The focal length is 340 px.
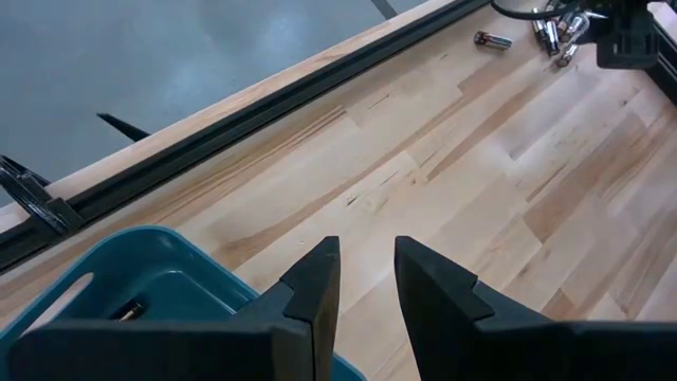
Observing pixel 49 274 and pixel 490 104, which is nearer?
pixel 49 274

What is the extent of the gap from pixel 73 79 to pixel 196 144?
1.163 meters

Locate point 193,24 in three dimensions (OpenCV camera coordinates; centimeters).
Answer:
(-56.3, -64.2, 129.7)

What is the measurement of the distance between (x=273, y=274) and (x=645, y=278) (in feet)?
1.442

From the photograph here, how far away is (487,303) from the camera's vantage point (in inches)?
2.54

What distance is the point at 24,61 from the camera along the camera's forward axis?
1.093 m

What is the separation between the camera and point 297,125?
342mm

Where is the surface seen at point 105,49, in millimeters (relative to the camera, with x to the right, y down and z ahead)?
(-817, -500, 1176)

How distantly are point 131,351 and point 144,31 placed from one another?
4.956ft

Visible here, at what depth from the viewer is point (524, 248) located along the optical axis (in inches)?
14.71

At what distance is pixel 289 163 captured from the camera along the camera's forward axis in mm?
328

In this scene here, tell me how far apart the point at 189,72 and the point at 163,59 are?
0.329ft

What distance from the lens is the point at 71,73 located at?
112.2 cm

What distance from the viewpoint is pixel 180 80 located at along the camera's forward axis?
1218 millimetres

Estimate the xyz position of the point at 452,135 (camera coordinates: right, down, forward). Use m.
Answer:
(0.127, -0.065, 0.391)

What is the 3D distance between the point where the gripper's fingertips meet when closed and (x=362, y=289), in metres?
0.214

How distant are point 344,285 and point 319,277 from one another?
243 mm

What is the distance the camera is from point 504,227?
374 mm

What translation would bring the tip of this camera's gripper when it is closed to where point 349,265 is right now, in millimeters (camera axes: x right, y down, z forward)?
(-2, 47, 206)

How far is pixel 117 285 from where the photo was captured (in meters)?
0.246

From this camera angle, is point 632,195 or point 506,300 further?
point 632,195

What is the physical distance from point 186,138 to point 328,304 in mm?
272

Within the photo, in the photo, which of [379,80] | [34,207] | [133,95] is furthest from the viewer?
[133,95]

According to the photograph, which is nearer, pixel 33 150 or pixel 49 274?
pixel 49 274

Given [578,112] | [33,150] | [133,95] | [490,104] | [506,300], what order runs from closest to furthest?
[506,300] → [490,104] → [578,112] → [33,150] → [133,95]

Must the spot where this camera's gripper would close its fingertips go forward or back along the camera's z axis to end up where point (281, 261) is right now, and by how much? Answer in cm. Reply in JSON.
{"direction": "forward", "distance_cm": 19.1}

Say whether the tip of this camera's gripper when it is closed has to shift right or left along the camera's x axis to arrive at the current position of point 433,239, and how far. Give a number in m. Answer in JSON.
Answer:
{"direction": "right", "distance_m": 0.084}
